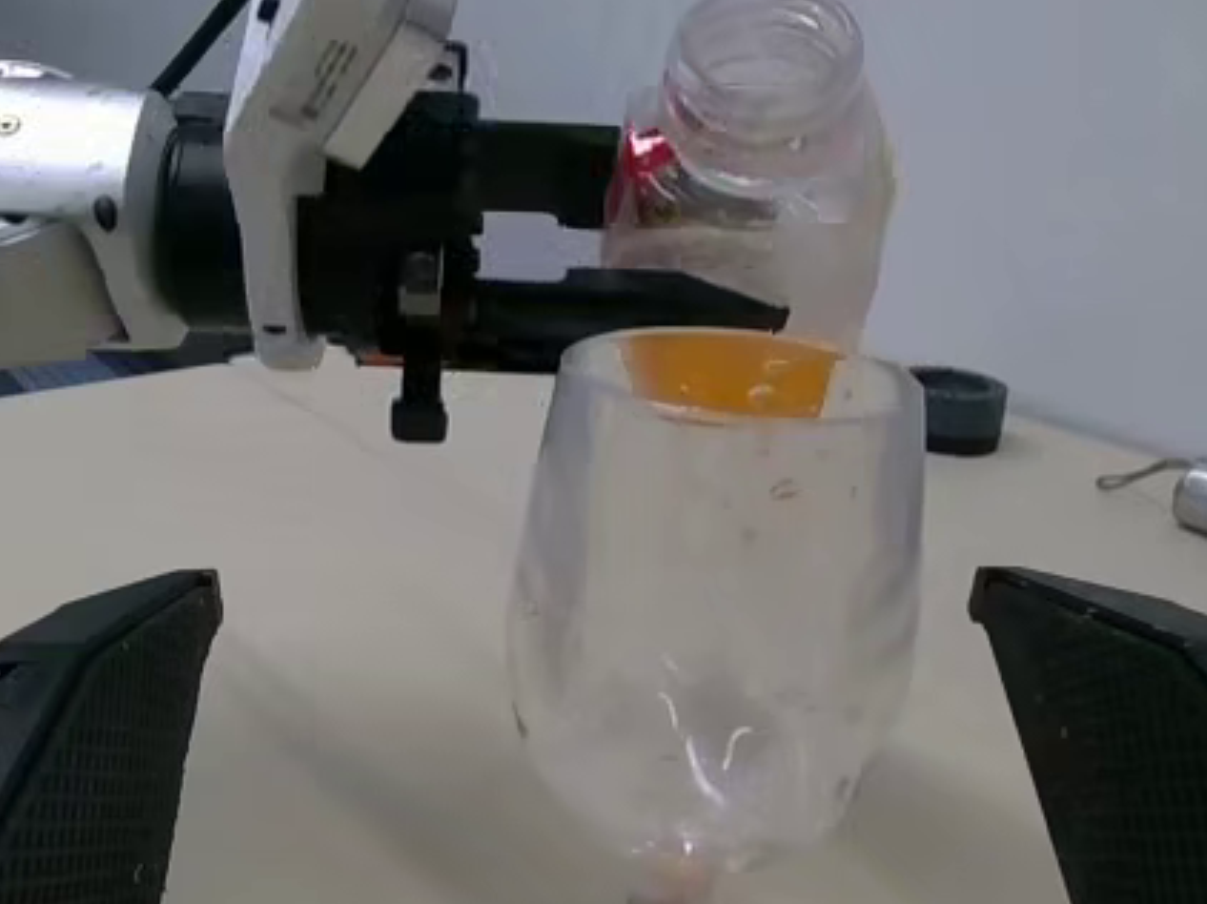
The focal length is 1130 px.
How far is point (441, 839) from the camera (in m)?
0.33
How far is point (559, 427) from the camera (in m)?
0.19
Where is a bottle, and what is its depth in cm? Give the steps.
Pixel: (756, 184)
Opposite edges: (631, 110), (894, 191)
Span in pixels = √((894 - 631)² + (191 - 110)²) = 275 px
Physical span ≈ 6.1 cm
Depth = focal length · physical span / span in pixels = 1130 · 6.1 / 275 = 25.1 cm
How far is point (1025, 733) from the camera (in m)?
0.10
